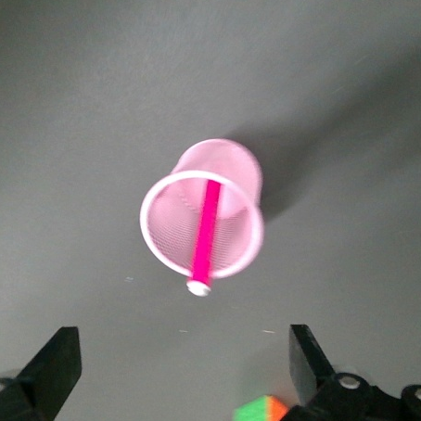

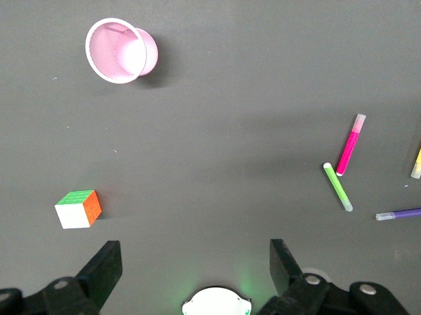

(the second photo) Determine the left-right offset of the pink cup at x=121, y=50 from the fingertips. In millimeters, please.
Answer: left by 155 mm
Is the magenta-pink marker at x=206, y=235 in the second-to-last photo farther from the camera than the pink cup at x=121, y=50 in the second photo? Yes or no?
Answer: no
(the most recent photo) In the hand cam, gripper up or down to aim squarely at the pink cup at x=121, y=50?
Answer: up
